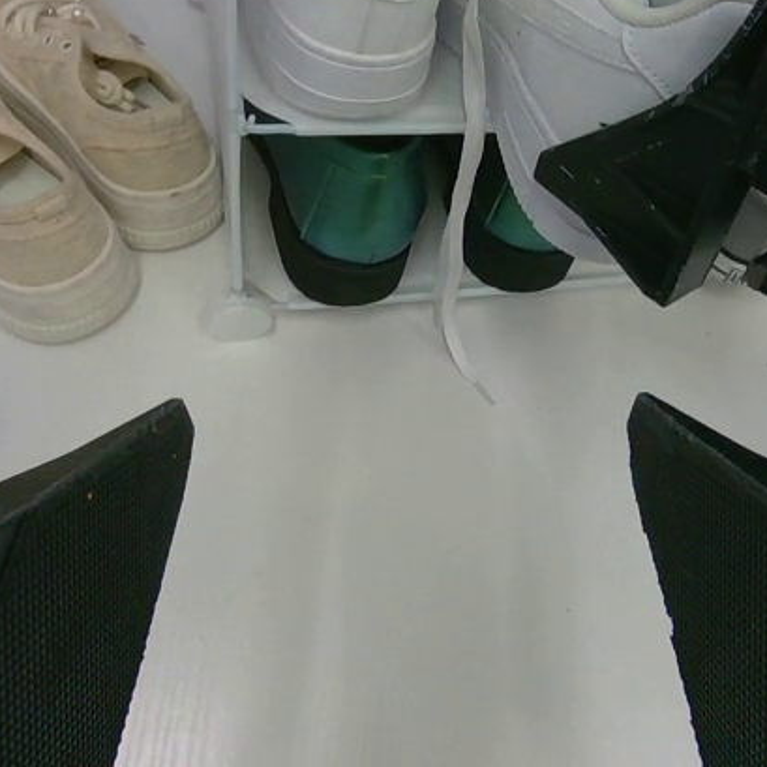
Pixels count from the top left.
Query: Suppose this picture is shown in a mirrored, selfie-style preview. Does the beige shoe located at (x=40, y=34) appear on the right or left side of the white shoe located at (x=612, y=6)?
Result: Right
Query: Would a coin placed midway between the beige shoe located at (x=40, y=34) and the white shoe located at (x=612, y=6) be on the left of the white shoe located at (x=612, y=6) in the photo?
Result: Yes
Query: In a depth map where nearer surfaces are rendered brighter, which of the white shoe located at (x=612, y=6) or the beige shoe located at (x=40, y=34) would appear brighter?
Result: The white shoe
